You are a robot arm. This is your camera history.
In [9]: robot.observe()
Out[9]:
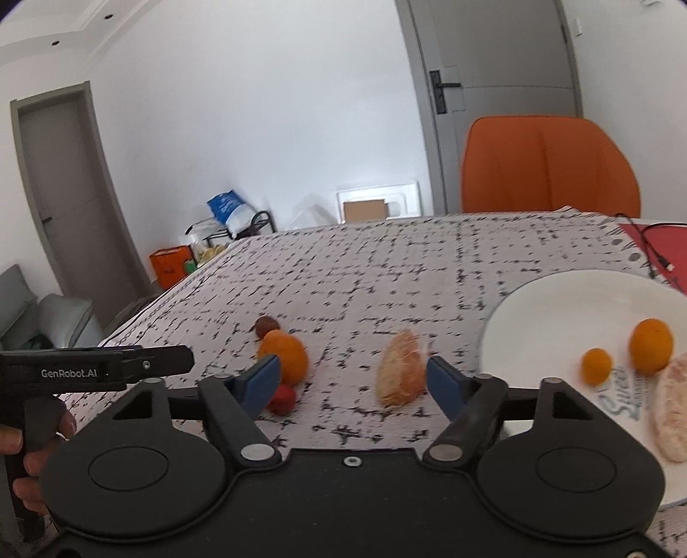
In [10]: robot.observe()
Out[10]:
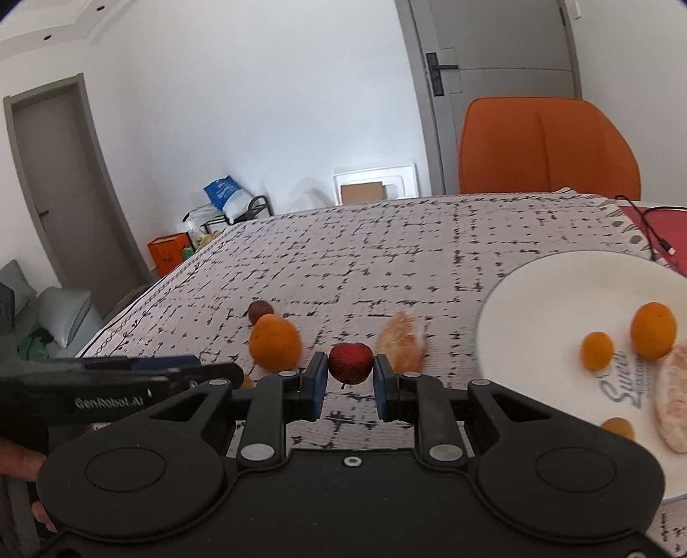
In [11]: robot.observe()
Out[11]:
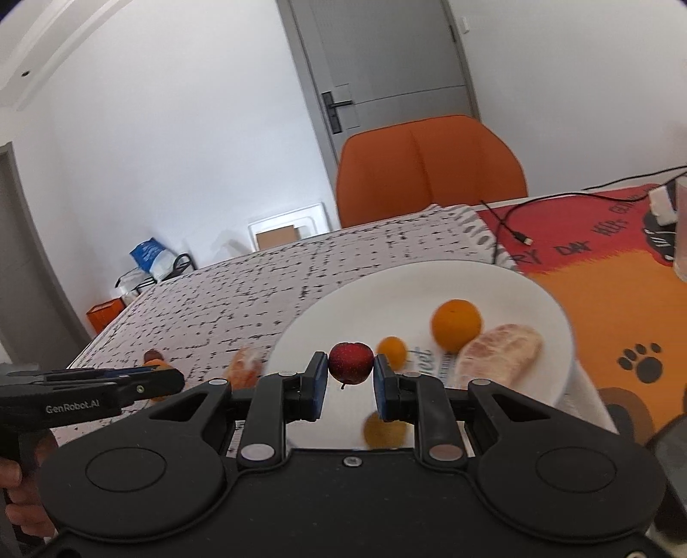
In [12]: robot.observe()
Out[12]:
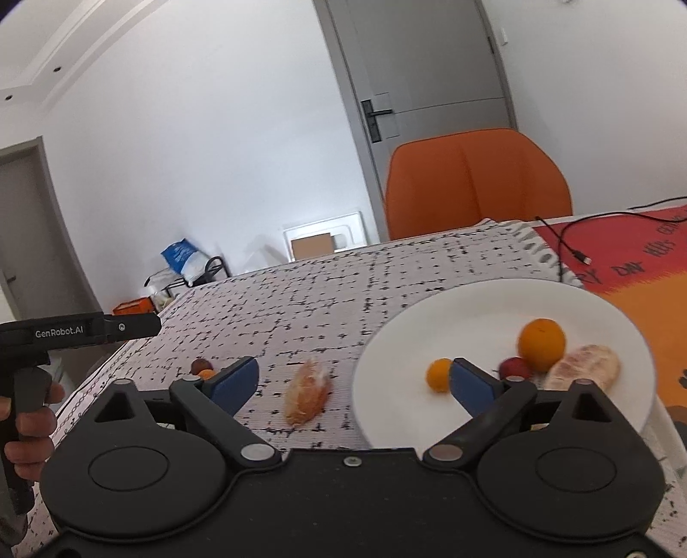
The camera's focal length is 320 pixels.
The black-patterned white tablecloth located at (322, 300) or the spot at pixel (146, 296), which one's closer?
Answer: the black-patterned white tablecloth located at (322, 300)
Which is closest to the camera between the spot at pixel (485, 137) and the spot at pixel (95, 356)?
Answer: the spot at pixel (485, 137)
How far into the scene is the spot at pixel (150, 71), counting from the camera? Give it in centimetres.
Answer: 144.7 centimeters
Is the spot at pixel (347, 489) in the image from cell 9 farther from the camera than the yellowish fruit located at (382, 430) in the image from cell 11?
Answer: no
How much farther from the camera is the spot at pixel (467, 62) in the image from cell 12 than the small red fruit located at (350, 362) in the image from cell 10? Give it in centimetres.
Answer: 117.1 centimeters
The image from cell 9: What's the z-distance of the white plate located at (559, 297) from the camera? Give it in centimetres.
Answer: 21.4 centimeters
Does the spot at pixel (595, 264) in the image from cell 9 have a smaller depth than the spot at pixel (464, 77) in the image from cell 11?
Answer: yes
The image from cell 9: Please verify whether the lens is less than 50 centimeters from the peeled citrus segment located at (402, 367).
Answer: yes
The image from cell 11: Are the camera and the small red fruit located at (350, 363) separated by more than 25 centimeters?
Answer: no
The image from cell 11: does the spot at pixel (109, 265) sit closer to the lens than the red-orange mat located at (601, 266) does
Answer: no
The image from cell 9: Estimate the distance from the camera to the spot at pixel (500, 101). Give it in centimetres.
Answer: 127.6 centimeters
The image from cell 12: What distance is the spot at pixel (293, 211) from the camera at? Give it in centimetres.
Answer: 179.5 centimeters
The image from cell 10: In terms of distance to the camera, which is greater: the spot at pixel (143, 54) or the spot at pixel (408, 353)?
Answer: the spot at pixel (143, 54)
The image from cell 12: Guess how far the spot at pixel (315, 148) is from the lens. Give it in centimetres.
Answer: 162.1 centimeters
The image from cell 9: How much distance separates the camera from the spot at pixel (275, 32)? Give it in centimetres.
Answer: 137.1 centimeters
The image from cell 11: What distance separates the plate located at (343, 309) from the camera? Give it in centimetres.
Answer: 27.5 centimeters
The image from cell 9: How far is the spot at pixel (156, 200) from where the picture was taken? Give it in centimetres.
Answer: 217.1 centimeters
